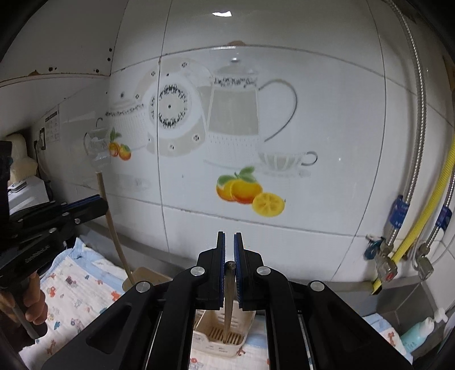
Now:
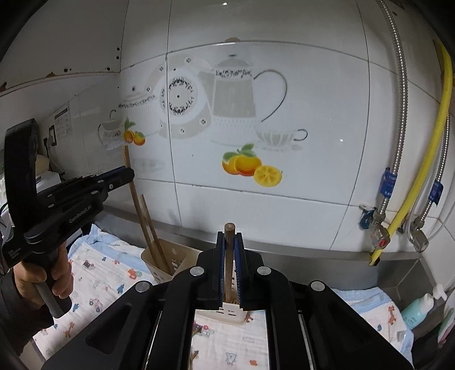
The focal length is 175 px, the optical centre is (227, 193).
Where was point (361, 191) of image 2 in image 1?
[370, 221]
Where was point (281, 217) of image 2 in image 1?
[281, 249]
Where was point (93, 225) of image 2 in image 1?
[77, 239]
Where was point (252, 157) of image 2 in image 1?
[251, 183]
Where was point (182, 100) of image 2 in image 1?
[173, 111]
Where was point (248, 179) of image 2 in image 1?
[246, 207]
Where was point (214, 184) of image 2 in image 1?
[206, 210]
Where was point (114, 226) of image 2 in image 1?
[99, 243]
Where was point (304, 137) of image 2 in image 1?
[313, 161]
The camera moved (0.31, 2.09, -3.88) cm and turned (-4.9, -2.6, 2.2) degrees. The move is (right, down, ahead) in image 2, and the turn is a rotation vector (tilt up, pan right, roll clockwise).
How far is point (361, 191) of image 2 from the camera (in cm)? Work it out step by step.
In image 1: (370, 221)
Lens distortion: too large to triangulate
Depth by eye: about 23.6 cm
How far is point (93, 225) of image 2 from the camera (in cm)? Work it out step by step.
In image 1: (77, 239)
Lens distortion: too large to triangulate
Depth by eye: about 47.5 cm
